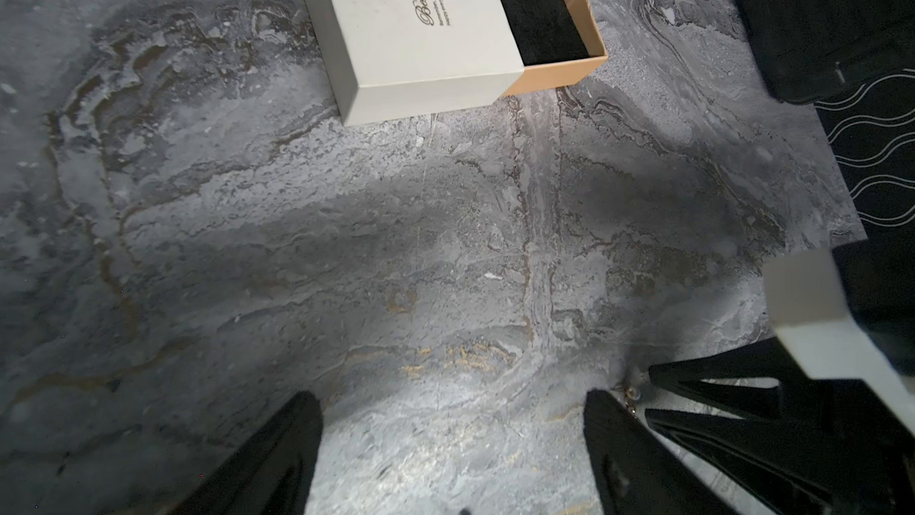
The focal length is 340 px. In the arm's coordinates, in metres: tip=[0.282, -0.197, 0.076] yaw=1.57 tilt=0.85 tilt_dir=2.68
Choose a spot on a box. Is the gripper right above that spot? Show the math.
Box: at (419, 48)
Where the gripper would land: (387, 378)
Gap right in the image: about -0.003 m
Gap up in the image: about 0.134 m
Image right, in the arm's axes = (cos(yaw), sin(yaw)) = (cos(1.57), sin(1.57)) = (0.001, 1.000)
Image up, in the arm's axes = (-sin(yaw), cos(yaw)) = (-1.000, 0.001)
Move = gap right * image right + gap up * image up = -0.003 * (0.001, 1.000) + 0.134 * (-1.000, 0.001) = (-0.134, -0.003) m
Target = tip + move = (0.282, -0.197) + (-0.134, -0.003) = (0.148, -0.200) m
Distance to move = sqrt((-0.134)^2 + (-0.003)^2) = 0.134 m
Lined up (within 0.02 m)? 0.134 >= 0.02, so no
